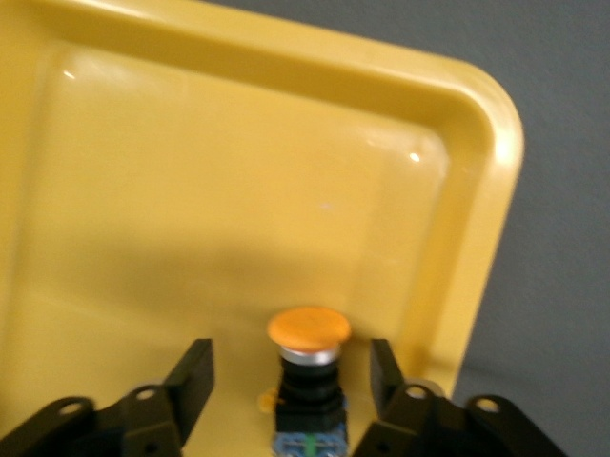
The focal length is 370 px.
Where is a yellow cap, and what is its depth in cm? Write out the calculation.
Pixel: (303, 328)
Endpoints: (268, 329), (350, 329)
Size in pixels = 350 - 268 = 82 px
Actual size ≈ 3.7 cm
Depth = focal length * actual size / size in pixels = 370 * 3.7 / 82 = 16.7 cm
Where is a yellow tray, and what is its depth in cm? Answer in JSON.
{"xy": [214, 167], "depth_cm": 19.2}
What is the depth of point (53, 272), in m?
0.20
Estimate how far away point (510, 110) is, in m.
0.16
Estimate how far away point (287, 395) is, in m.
0.17
